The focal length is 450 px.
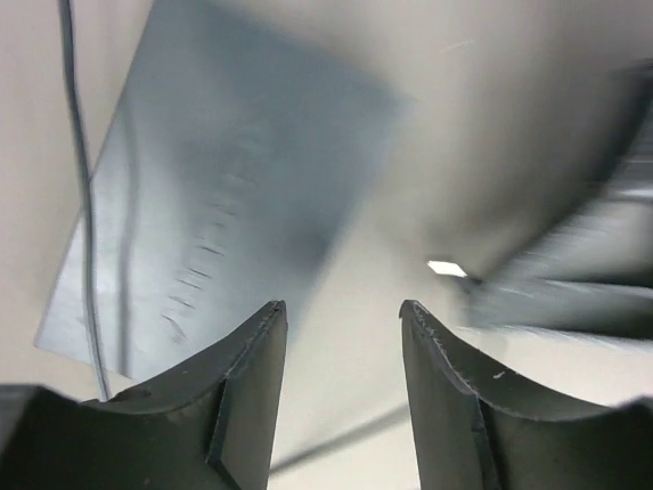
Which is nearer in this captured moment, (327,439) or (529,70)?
(529,70)

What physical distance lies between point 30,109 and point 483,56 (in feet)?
0.65

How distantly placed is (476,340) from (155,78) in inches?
7.98

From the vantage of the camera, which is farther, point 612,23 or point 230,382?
point 612,23

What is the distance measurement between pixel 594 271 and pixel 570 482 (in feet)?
0.49

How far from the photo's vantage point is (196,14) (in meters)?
0.16

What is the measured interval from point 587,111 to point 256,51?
16.1cm

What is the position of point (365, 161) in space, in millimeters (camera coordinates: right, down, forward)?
(16, -35, 186)

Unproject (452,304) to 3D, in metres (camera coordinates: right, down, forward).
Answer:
(0.068, 0.032, 0.237)

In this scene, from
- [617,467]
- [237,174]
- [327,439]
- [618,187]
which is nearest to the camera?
[617,467]

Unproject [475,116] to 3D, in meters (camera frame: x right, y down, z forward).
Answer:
(0.071, -0.061, 0.210)

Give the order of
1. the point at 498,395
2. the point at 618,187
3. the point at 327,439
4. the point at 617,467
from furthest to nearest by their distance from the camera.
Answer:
the point at 327,439 > the point at 618,187 > the point at 498,395 > the point at 617,467

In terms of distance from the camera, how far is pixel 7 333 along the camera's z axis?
216 millimetres

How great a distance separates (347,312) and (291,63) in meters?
0.12

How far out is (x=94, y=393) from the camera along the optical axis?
22.9 cm

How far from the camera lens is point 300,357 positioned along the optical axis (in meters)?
0.24

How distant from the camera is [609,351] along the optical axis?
0.26 m

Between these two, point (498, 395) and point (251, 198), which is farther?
point (251, 198)

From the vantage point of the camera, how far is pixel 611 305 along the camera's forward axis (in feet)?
0.57

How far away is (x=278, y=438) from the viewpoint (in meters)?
0.25

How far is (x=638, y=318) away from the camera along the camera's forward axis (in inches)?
6.60

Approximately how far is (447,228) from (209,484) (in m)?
0.18

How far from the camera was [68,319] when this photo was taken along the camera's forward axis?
193 millimetres
